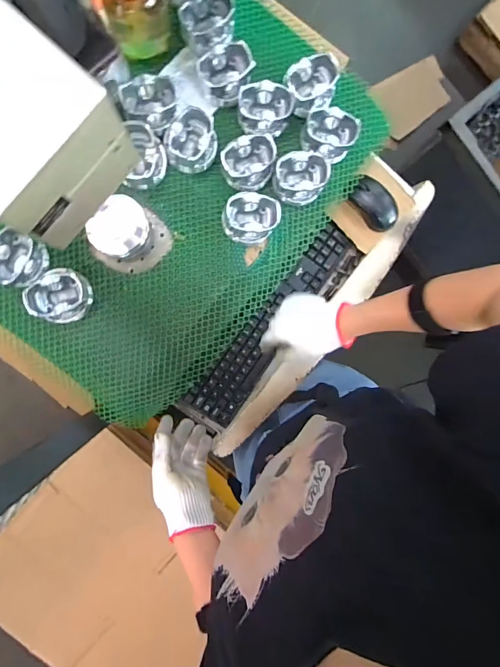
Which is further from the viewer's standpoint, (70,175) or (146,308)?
(146,308)

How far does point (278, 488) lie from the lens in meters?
0.295

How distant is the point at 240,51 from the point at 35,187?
1.660 ft

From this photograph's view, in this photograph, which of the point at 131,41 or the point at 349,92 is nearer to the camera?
the point at 131,41

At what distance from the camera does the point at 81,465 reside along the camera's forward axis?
903 mm

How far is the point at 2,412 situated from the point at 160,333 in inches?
41.88

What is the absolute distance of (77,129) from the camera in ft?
0.717

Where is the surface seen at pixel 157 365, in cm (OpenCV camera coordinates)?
(-15.0, 5.2, 60.7)

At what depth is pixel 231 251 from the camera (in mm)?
606

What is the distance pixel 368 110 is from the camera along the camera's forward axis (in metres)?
0.634

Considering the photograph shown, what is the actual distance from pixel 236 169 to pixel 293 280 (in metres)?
0.218

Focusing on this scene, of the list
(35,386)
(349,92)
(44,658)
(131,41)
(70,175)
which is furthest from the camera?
(35,386)

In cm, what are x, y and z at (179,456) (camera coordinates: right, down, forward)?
(-10.4, 18.3, 55.9)

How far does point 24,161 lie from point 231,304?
1.378 feet

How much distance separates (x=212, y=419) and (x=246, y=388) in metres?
0.086

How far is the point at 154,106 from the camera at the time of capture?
0.559m

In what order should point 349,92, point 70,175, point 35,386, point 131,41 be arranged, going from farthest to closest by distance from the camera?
point 35,386, point 349,92, point 131,41, point 70,175

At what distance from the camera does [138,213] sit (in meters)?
0.525

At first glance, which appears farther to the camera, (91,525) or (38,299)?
(91,525)

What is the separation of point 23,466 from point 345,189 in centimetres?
63.6

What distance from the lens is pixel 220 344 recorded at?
24.72 inches

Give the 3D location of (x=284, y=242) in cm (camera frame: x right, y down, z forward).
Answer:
(5.8, -15.1, 62.7)

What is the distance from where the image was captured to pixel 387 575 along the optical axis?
230 mm
